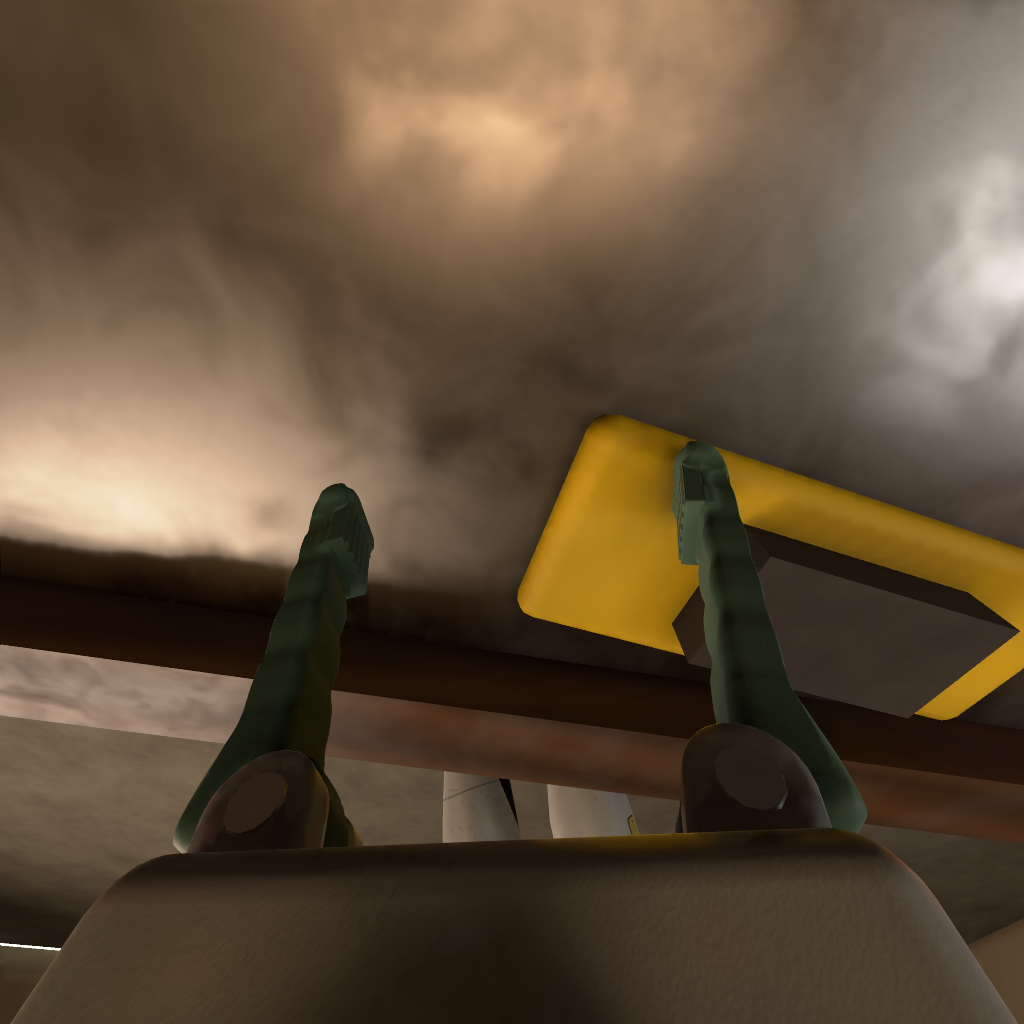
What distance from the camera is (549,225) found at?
0.148 m

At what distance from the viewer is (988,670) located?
8.78 inches

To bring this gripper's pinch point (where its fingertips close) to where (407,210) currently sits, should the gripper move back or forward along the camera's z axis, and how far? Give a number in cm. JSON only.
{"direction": "back", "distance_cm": 3.0}

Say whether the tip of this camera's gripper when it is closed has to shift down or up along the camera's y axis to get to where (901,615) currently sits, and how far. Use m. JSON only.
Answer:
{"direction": "down", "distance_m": 0.048}

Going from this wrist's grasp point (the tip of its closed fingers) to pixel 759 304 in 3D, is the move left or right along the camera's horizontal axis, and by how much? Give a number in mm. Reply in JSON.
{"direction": "right", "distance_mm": 91}

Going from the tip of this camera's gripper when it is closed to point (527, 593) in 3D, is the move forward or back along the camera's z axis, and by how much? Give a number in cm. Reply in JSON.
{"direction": "forward", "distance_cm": 3.1}

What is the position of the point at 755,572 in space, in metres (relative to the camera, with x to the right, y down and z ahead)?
(0.058, 0.014, 0.102)

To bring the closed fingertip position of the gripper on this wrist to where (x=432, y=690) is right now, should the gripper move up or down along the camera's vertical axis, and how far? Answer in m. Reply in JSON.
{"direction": "down", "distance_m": 0.100}

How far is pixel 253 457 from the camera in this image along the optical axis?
0.638 feet

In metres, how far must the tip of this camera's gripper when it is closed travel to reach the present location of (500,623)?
0.097

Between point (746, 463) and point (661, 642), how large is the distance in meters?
0.099

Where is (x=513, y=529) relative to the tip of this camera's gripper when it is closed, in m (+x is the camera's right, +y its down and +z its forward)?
(-0.001, 0.015, 0.034)

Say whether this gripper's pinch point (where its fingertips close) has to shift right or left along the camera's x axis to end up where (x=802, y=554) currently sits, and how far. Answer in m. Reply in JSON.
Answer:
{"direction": "right", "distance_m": 0.116}

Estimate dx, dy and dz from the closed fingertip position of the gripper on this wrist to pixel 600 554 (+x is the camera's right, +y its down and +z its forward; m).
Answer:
(0.038, 0.025, 0.014)

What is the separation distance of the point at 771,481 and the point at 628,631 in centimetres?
9.5

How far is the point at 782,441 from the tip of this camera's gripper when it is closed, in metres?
0.119

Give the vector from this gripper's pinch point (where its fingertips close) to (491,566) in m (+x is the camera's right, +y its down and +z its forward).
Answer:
(-0.012, 0.035, 0.046)

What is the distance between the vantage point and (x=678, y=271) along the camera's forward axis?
0.506ft

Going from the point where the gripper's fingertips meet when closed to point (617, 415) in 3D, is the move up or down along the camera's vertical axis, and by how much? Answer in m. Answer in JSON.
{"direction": "up", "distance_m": 0.032}

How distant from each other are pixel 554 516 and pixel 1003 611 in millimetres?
219
